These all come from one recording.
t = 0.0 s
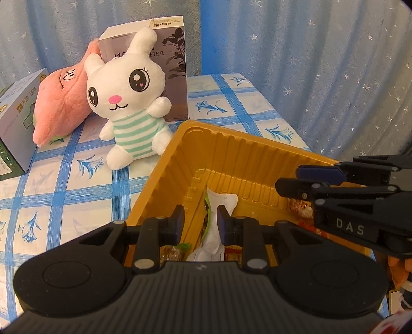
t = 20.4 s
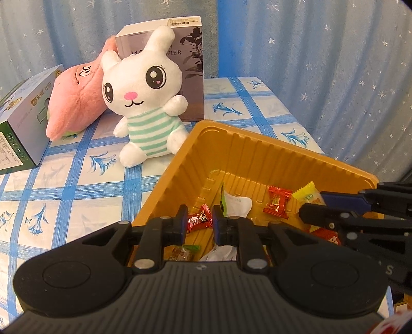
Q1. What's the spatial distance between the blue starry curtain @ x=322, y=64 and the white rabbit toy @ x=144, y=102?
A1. The distance separating the blue starry curtain @ x=322, y=64 and the white rabbit toy @ x=144, y=102 is roughly 50.7 cm.

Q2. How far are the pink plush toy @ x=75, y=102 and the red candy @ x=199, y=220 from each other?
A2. The actual distance between the pink plush toy @ x=75, y=102 and the red candy @ x=199, y=220 is close to 29.6 cm.

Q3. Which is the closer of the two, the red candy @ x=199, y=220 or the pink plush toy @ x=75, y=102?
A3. Of the red candy @ x=199, y=220 and the pink plush toy @ x=75, y=102, the camera is closer to the red candy.

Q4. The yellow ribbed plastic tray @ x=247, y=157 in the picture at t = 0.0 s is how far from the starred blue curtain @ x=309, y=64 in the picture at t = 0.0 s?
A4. As the crow flies, the starred blue curtain @ x=309, y=64 in the picture at t = 0.0 s to the yellow ribbed plastic tray @ x=247, y=157 in the picture at t = 0.0 s is 43.1 cm.

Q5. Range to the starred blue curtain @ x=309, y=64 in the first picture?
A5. The starred blue curtain @ x=309, y=64 in the first picture is at a depth of 44.9 cm.

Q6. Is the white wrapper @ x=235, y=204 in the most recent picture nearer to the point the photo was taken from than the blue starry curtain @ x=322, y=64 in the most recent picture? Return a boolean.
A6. True

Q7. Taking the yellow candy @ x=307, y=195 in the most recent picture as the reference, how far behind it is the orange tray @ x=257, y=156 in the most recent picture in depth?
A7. The range offset of the orange tray @ x=257, y=156 in the most recent picture beyond the yellow candy @ x=307, y=195 in the most recent picture is 8.6 cm.

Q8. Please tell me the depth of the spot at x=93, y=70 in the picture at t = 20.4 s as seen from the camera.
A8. In camera coordinates, the spot at x=93, y=70 in the picture at t = 20.4 s has a depth of 28.3 cm.

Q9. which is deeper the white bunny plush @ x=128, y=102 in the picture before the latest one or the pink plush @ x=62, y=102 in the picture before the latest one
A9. Given the white bunny plush @ x=128, y=102 in the picture before the latest one and the pink plush @ x=62, y=102 in the picture before the latest one, the farther one from the lens is the pink plush.

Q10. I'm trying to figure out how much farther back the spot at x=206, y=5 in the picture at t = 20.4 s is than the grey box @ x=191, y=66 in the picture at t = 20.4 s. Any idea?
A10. Relative to the grey box @ x=191, y=66 in the picture at t = 20.4 s, the spot at x=206, y=5 in the picture at t = 20.4 s is further back by 6.5 cm.

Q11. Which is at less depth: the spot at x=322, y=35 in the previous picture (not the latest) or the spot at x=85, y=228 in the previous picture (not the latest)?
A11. The nearer to the camera, of the spot at x=322, y=35 in the previous picture (not the latest) and the spot at x=85, y=228 in the previous picture (not the latest), is the spot at x=85, y=228 in the previous picture (not the latest).

